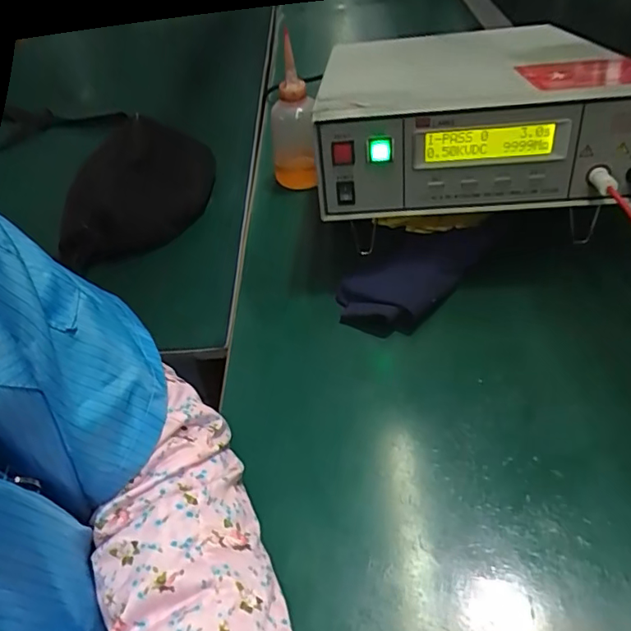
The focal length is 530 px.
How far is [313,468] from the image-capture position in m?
0.386

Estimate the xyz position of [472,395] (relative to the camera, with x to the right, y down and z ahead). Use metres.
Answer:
(0.121, 0.062, 0.412)

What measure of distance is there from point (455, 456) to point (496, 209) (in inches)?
8.67

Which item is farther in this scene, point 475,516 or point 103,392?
point 475,516

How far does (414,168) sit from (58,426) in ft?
1.095

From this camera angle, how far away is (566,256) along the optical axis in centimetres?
48.6

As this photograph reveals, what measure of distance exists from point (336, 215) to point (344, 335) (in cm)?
10.7

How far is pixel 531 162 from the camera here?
44.1 cm

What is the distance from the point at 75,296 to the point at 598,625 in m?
0.335

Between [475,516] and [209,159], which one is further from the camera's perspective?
[209,159]

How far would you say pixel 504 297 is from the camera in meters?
0.493

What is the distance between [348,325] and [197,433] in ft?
0.658

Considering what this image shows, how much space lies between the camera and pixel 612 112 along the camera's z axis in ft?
1.342

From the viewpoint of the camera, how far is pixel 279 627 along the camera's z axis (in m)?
0.274

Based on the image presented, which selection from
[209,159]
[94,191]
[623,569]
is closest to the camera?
[623,569]

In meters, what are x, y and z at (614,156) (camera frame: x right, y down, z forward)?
(0.235, -0.125, 0.419)

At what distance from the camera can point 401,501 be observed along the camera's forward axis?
0.346 metres

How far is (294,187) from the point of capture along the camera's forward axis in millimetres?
674

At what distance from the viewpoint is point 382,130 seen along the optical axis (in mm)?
445

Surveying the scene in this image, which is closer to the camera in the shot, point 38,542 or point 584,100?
point 38,542

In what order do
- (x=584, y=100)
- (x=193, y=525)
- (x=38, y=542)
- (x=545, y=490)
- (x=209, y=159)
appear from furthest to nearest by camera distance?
(x=209, y=159) → (x=584, y=100) → (x=545, y=490) → (x=193, y=525) → (x=38, y=542)

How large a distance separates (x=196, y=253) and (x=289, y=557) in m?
0.344

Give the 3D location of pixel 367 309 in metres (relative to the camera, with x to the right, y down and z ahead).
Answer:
(0.046, -0.005, 0.466)
